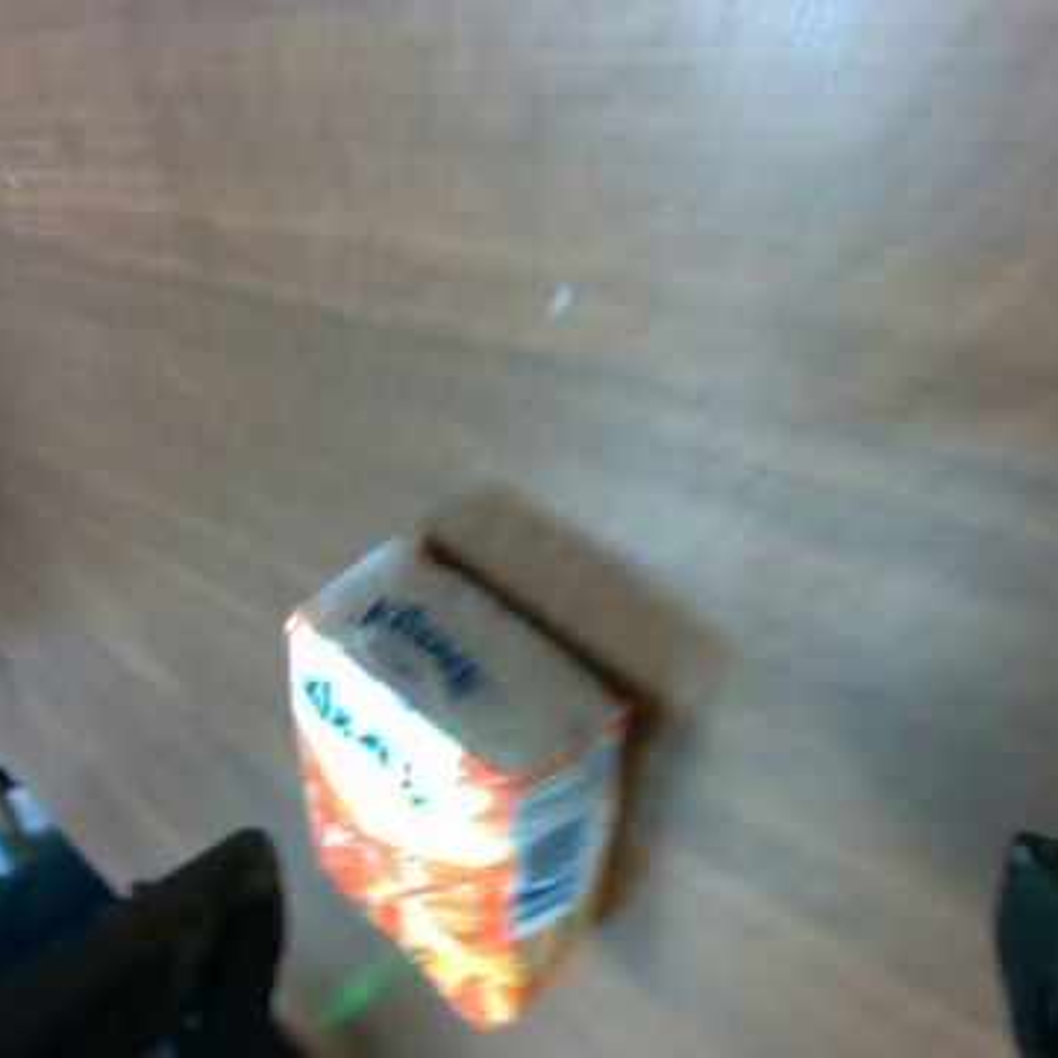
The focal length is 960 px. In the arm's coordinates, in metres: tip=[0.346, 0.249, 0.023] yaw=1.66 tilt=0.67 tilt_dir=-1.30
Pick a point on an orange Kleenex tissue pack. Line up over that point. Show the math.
Orange Kleenex tissue pack: at (456, 721)
Going straight down, the gripper lands at: (808, 701)
Error right in the image ≈ -0.041 m
Error up in the image ≈ -0.010 m
Image right, in the arm's axes = (cos(yaw), sin(yaw)) = (cos(1.66), sin(1.66)) = (-0.089, 0.996)
Image up, in the arm's axes = (-sin(yaw), cos(yaw)) = (-0.996, -0.089)
Move = error right × image right + error up × image up = -0.041 × (-0.089, 0.996) + (-0.010) × (-0.996, -0.089) = (0.014, -0.040) m
Goal = tip + move = (0.346, 0.249) + (0.014, -0.040) = (0.360, 0.209) m
Distance to move = √(0.014² + (-0.040)²) = 0.042 m
Lined up to begin with (within 0.02 m)? 0.042 ≥ 0.02, so no
